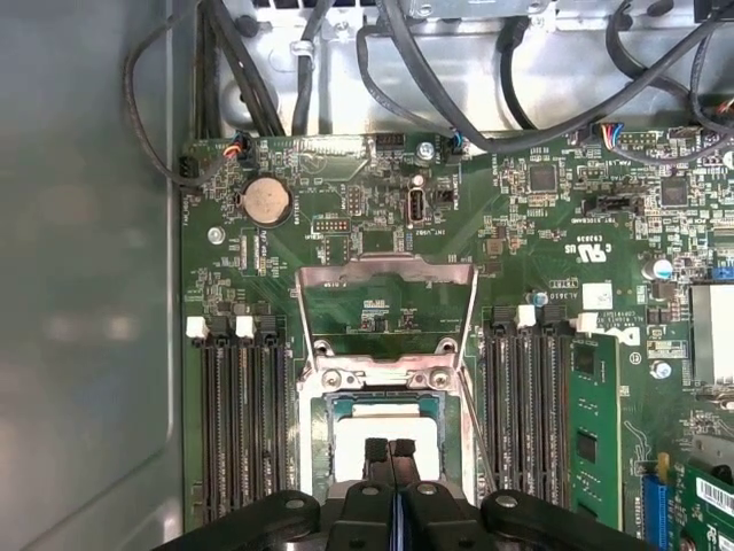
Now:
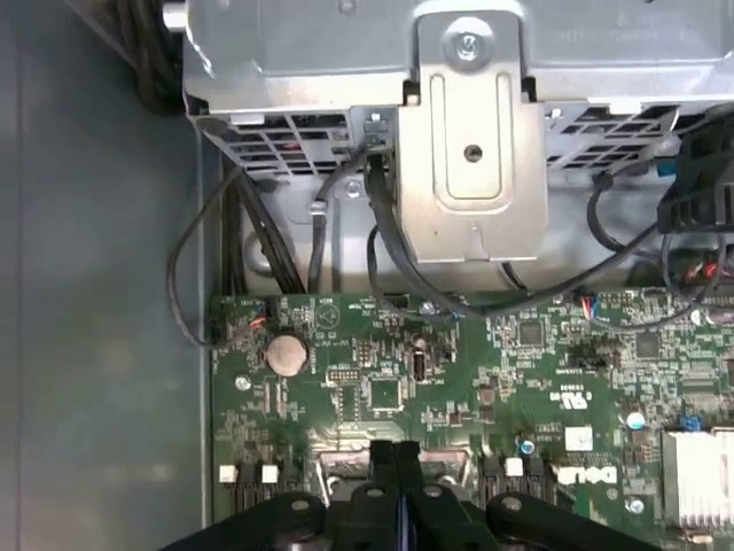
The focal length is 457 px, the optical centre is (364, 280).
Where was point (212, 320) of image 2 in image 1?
[183, 167]
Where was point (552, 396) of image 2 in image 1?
[567, 248]
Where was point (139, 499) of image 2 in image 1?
[81, 308]
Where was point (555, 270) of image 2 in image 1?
[568, 112]
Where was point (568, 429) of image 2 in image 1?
[585, 286]
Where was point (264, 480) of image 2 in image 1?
[238, 333]
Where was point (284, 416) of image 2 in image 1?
[264, 272]
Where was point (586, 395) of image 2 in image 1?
[605, 247]
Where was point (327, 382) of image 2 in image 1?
[312, 234]
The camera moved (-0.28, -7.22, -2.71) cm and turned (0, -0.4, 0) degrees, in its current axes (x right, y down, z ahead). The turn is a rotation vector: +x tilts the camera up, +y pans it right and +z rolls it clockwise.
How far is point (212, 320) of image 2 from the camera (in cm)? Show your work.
Same point in image 1: (183, 167)
Lens distortion: small
Without the rotation = (183, 167) rotated by (0, 0.4, 0) degrees = (187, 167)
Disparity in y = 167 - 320 = -153 px
Pixels from centre = 167 - 280 = -113 px
Depth = (focal length * move down - pixels from centre * move ahead) / disparity = (457 * (-7.22) - (-113) * (-2.71)) / (-153) = (-3299.54 - 306.23) / (-153) = -3605.77 / (-153) = 23.6 cm
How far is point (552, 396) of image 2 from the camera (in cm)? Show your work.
Same point in image 1: (567, 248)
Lens distortion: small
Without the rotation = (567, 248) rotated by (0, 0.4, 0) degrees = (571, 248)
Disparity in y = 248 - 396 = -148 px
Pixels from centre = 248 - 280 = -32 px
Depth = (focal length * move down - pixels from centre * move ahead) / disparity = (457 * (-7.22) - (-32) * (-2.71)) / (-148) = (-3299.54 - 86.72) / (-148) = -3386.26 / (-148) = 22.9 cm
